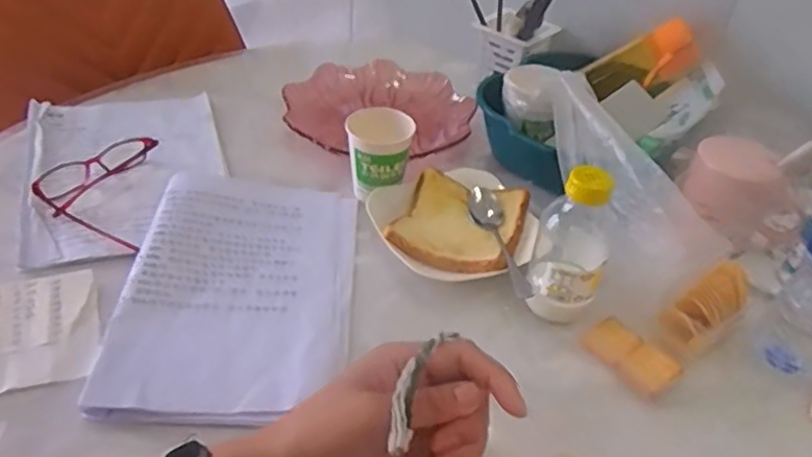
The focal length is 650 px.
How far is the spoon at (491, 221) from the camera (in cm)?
64.0
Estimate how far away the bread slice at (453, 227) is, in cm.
66.6
